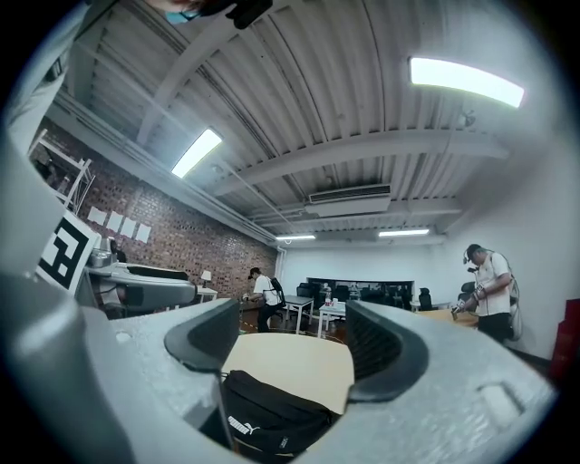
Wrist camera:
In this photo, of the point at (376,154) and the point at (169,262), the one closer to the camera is the point at (376,154).
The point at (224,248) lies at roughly 3.4 metres from the camera.
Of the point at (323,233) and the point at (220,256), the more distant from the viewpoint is the point at (323,233).
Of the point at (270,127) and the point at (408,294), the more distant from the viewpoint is the point at (408,294).
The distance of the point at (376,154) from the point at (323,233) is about 3.4 metres.
